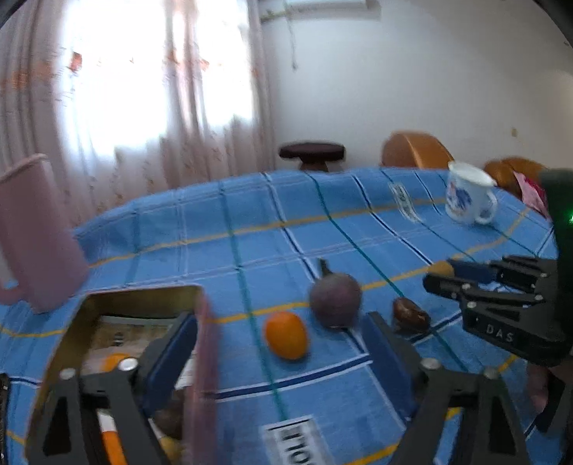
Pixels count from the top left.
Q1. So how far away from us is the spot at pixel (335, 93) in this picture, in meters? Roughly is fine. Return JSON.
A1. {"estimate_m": 2.1}

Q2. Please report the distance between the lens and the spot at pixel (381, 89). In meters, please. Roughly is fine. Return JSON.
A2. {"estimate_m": 2.0}

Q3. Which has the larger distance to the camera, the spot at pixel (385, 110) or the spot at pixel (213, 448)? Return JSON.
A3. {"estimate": "spot at pixel (385, 110)"}

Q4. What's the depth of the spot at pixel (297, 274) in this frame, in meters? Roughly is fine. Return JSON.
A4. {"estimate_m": 0.3}

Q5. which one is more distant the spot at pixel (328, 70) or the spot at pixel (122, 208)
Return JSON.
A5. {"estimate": "spot at pixel (328, 70)"}

